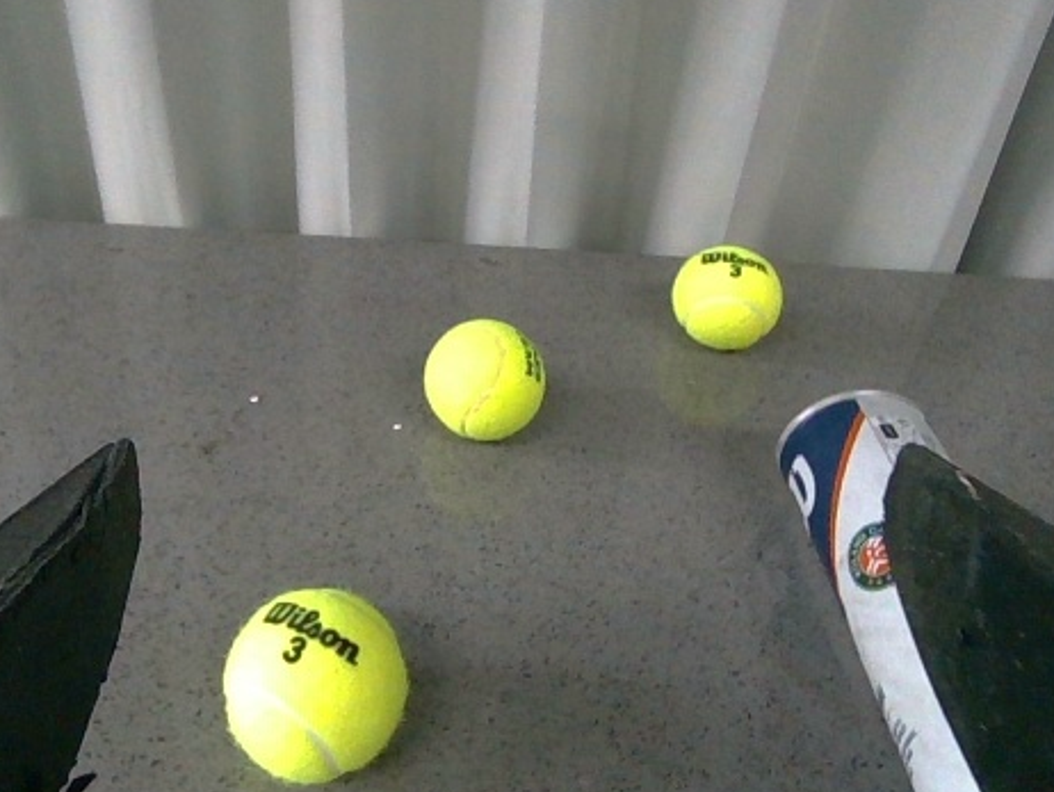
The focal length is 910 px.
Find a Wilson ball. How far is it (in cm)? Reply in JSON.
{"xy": [313, 681], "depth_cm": 31.7}
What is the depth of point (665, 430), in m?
0.54
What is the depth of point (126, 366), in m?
0.56
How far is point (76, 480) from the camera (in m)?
0.09
